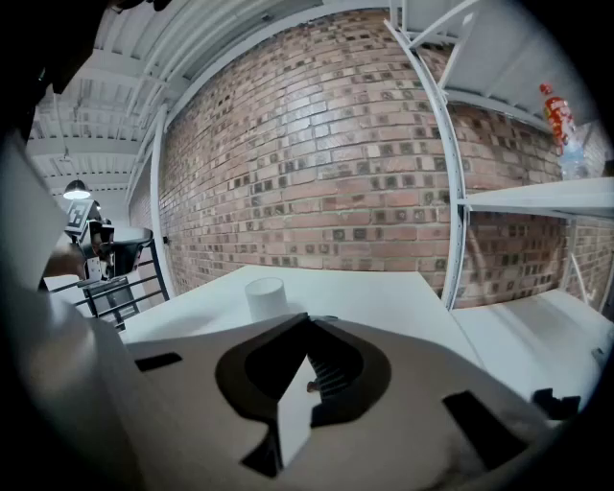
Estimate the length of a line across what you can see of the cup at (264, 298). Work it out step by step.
True size ≈ 7.7 cm
Endpoints: (247, 302), (285, 294)
Size in pixels = √((285 − 247)² + (302 − 294)²) = 39 px
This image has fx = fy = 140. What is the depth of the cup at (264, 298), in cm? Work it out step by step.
Distance from the camera = focal length × true size / size in pixels = 140 × 7.7 / 39 = 27.6 cm
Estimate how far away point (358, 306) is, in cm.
33.0
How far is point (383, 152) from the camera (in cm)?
43.7
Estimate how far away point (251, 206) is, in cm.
69.9
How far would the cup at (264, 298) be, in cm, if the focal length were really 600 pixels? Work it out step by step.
Distance from the camera = focal length × true size / size in pixels = 600 × 7.7 / 39 = 118.5 cm
